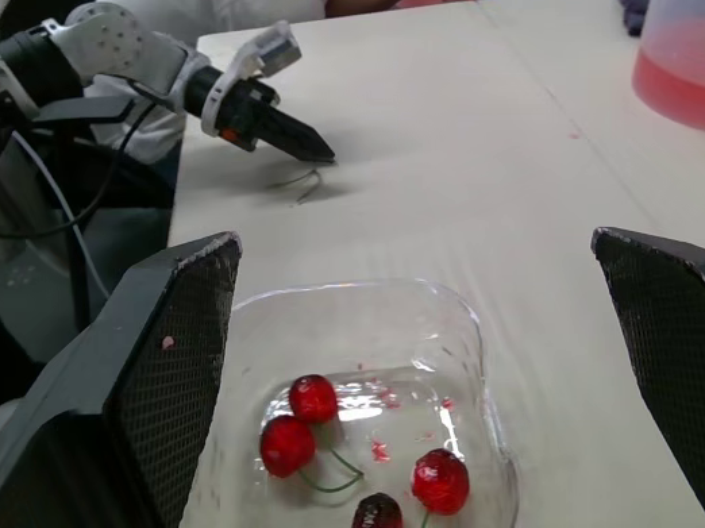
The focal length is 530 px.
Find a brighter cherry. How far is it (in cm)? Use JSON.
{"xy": [442, 484], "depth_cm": 26.8}
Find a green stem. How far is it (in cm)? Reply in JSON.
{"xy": [327, 490], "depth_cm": 29.1}
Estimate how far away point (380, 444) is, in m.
0.308
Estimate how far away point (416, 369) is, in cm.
34.1
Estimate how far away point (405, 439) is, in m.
0.309
